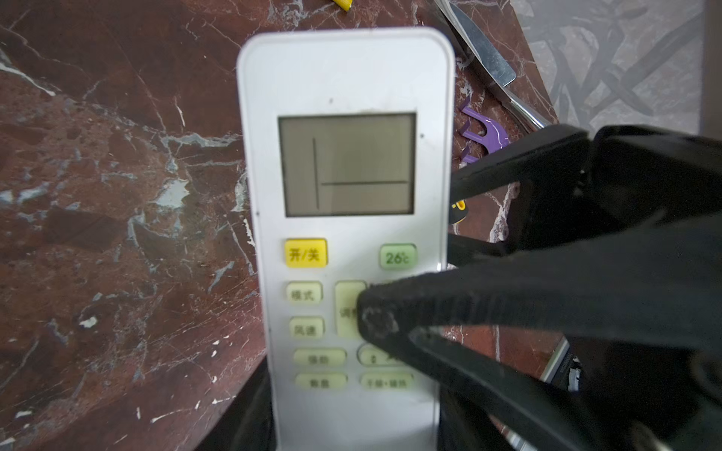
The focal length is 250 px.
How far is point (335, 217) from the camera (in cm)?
6.9
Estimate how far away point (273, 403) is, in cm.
8.2
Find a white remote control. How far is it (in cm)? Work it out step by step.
Position in the image: (347, 97)
Opposite edges: (254, 239), (446, 239)
Size in the image = 446 - 254 = 192 px
Actual size ≈ 5.3 cm
Depth = focal length * actual size / size in the image = 250 * 5.3 / 192 = 6.9 cm
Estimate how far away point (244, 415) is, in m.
0.067
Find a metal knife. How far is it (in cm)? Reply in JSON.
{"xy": [495, 71], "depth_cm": 33.3}
